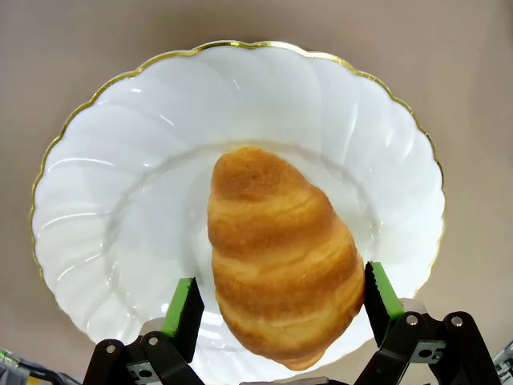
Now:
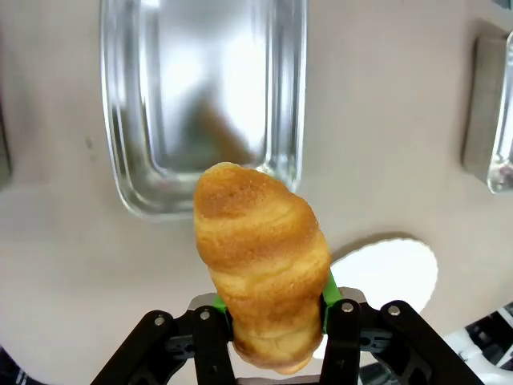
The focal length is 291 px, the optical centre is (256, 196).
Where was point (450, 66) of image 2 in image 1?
out of view
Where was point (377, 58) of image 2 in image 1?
out of view
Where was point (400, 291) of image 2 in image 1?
hidden
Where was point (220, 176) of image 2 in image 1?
moved
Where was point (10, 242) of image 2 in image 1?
out of view
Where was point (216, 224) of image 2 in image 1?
moved
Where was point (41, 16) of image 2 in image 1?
out of view
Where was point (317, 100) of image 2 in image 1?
out of view
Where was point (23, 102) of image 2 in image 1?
out of view
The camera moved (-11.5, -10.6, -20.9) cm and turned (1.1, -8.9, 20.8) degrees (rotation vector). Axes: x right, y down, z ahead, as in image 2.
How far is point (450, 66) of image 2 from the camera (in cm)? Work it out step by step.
Match in image 1: out of view, so can't triangulate
Depth by eye ≈ 23.6 cm
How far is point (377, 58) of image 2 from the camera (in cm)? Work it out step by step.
Match in image 1: out of view, so can't triangulate
Depth by eye ≈ 22.6 cm
